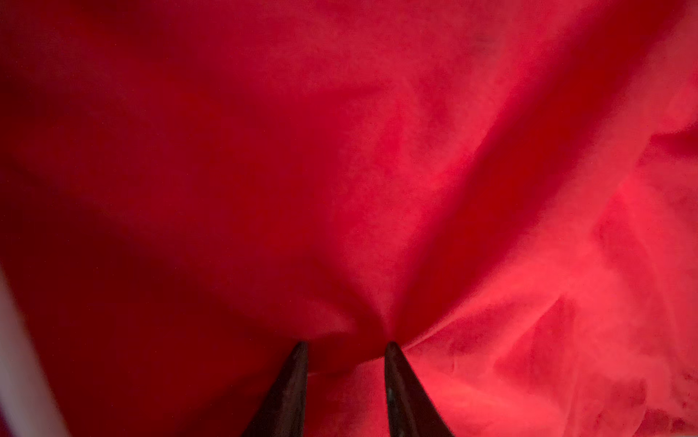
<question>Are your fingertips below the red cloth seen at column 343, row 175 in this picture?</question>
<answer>Yes.</answer>
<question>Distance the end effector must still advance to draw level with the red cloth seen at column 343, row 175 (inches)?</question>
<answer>The red cloth seen at column 343, row 175: 0.8 inches.</answer>
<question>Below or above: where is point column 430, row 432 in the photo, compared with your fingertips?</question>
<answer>In the photo, point column 430, row 432 is below the fingertips.</answer>
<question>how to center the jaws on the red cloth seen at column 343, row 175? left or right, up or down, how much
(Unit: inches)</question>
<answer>Move the gripper 0.0 inches to the left and 2.4 inches up.</answer>
